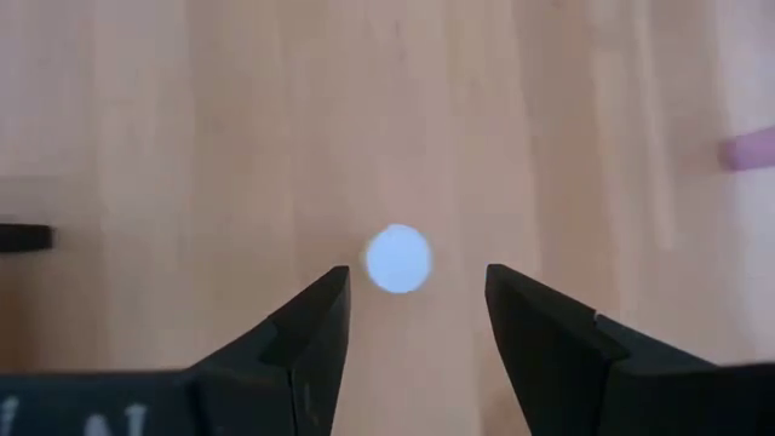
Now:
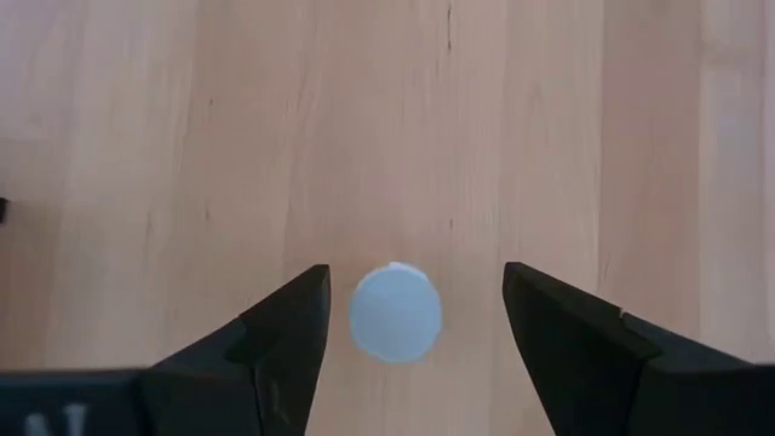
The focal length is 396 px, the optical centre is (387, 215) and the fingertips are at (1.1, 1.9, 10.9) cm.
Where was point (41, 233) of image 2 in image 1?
[87, 253]
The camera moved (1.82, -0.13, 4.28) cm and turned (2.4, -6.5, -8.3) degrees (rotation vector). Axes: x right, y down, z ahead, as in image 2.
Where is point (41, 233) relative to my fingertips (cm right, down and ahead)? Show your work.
Same point in image 1: (87, 253)
Lens distortion: small
With the camera's turn undone = (87, 253) rotated by (-2.4, 6.5, 8.3) degrees = (148, 229)
Disparity in x = 148 - 41 = 107 px
Pixels from centre = 148 - 387 = -239 px
Depth = (focal length × move right - pixels from centre × move ahead) / disparity = (396 × 1.82 - (-239) × 4.28) / 107 = (720.72 - (-1022.92)) / 107 = 1743.64 / 107 = 16.3 cm
Right of the camera ≈ -14.4 cm
Down from the camera ≈ 0.8 cm
From the fingertips = (right, down, depth) - fingertips = (-14.4, 0.8, 16.3) - (1.1, 1.9, 10.9) = (-15.5, -1.1, 5.4) cm
Between the fingers? no
